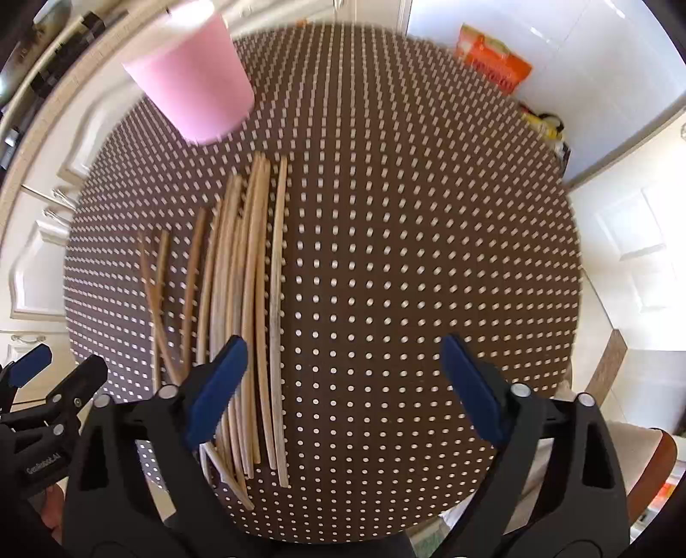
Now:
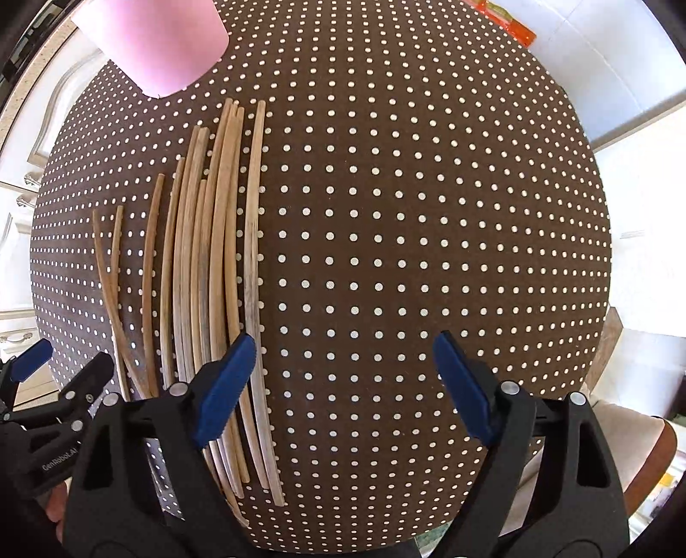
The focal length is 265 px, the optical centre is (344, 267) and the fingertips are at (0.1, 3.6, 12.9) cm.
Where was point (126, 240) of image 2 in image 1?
[171, 260]
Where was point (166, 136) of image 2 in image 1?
[206, 178]
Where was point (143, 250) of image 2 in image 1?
[186, 268]
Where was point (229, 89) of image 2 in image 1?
[257, 143]
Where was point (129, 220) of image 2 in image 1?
[174, 244]
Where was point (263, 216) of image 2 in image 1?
[286, 248]
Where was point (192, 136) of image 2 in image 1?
[229, 182]
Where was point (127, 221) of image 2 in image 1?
[172, 245]
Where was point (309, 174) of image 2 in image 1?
[322, 218]
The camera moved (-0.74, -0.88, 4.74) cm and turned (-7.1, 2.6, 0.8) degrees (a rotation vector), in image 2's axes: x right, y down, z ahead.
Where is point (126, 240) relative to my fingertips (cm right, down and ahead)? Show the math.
Match in image 1: (171, 260)
Lens distortion: too large to triangulate
Depth ≈ 13.5 cm
Right of the camera ≈ -15.0 cm
Down from the camera ≈ -1.8 cm
Offset = (right, down, depth) - fingertips = (-15.0, -1.8, 13.5) - (0.1, 3.6, 12.9) = (-15.1, -5.4, 0.6) cm
Would the fingertips close on that exact spot? no
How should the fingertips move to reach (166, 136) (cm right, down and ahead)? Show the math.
Match in image 1: (206, 178)
Lens distortion: too large to triangulate
Depth ≈ 13.8 cm
Right of the camera ≈ -12.5 cm
Down from the camera ≈ -9.2 cm
Offset = (right, down, depth) - fingertips = (-12.5, -9.2, 13.8) - (0.1, 3.6, 12.9) = (-12.6, -12.8, 0.9) cm
Would the fingertips close on that exact spot? no
